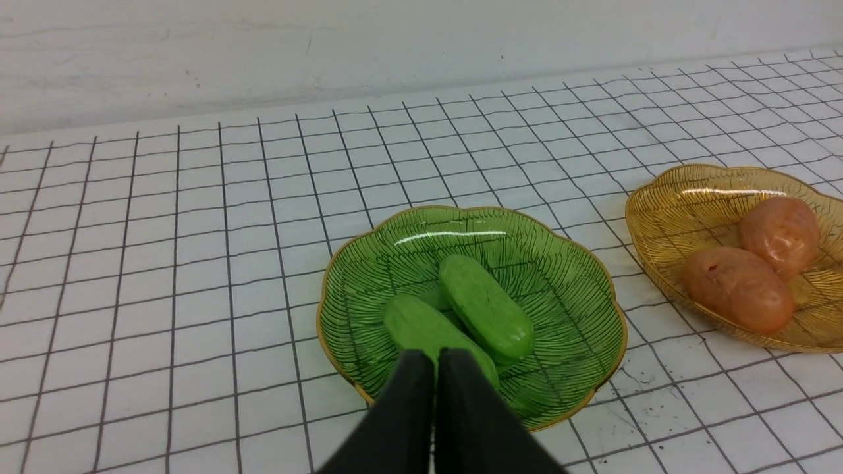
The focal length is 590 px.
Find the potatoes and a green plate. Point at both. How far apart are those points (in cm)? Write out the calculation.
Potatoes: pixel (738, 288), depth ~ 47.9 cm
Green plate: pixel (572, 282), depth ~ 53.1 cm
Offset in the image plane ~ 12.0 cm
Depth offset = 53.1 - 47.9 = 5.2 cm
Straight-line distance = sqrt(offset in the image plane**2 + depth offset**2) = sqrt(12.0**2 + 5.2**2) = 13.1 cm
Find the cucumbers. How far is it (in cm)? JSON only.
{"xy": [487, 316], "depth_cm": 46.0}
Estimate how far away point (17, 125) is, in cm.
71.7
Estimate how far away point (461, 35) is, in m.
0.805
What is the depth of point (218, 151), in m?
0.697
